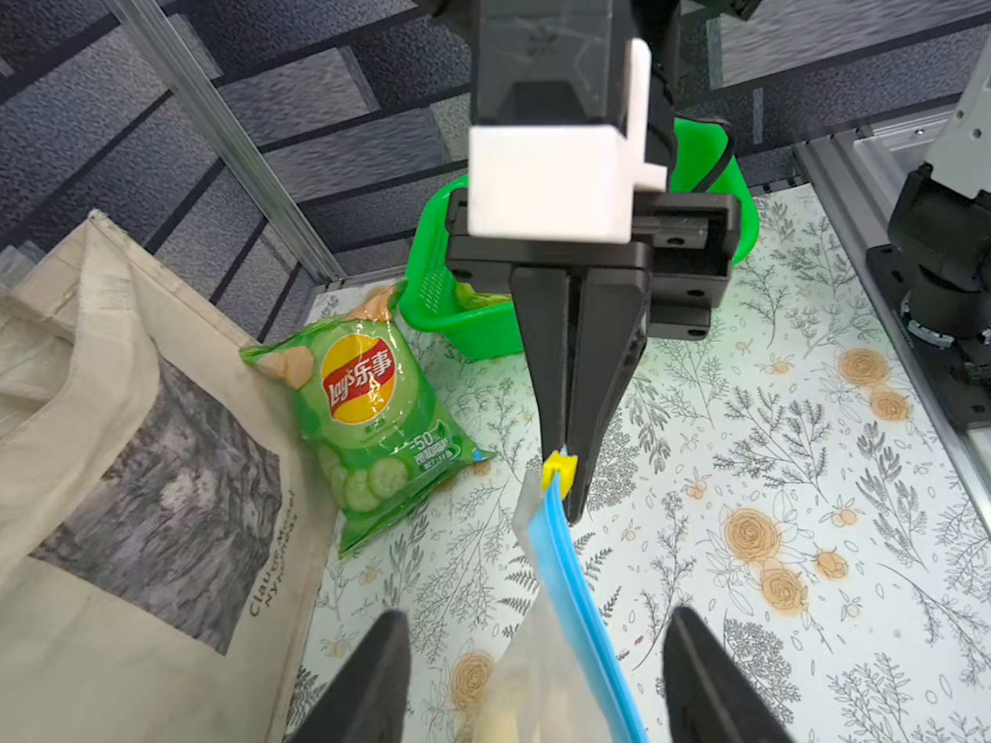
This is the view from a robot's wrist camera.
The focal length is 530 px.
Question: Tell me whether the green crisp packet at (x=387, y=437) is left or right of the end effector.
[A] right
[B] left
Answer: B

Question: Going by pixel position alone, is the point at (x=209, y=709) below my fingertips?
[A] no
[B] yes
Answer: B

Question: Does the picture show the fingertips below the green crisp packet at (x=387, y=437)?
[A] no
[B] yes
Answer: B

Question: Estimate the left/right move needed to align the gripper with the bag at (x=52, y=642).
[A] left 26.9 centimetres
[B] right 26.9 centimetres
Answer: A

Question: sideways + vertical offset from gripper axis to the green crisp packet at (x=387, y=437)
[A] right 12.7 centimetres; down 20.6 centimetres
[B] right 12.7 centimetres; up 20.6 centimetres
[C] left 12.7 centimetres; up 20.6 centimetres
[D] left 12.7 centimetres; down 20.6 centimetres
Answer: D

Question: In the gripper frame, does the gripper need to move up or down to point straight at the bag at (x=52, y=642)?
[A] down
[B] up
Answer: A

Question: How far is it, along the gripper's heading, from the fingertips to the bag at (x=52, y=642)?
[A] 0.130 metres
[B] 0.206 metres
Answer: A

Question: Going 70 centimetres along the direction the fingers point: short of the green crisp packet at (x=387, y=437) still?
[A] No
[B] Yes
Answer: A

